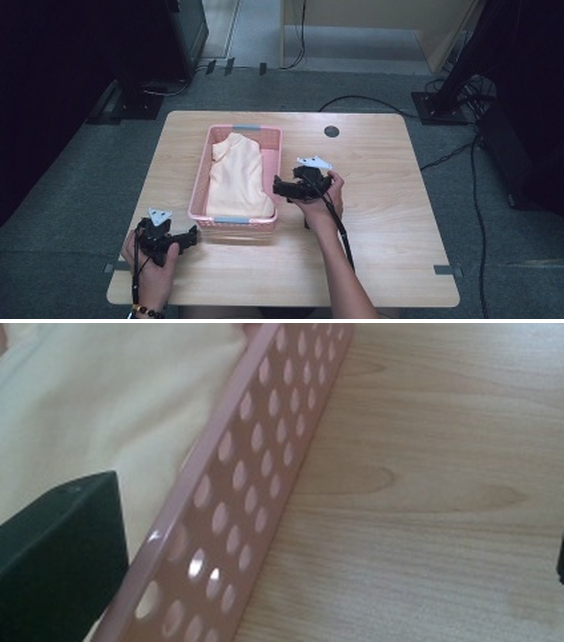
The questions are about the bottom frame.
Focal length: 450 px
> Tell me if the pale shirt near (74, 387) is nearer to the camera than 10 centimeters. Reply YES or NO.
NO
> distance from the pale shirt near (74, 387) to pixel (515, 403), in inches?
Roughly 7.6 inches.
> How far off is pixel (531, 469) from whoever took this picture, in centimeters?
I'd say 17.4 centimeters.
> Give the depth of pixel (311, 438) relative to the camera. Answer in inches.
Estimated at 8.0 inches.
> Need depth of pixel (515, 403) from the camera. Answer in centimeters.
Approximately 19.2 centimeters.
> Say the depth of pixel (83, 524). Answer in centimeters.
The depth is 7.4 centimeters.
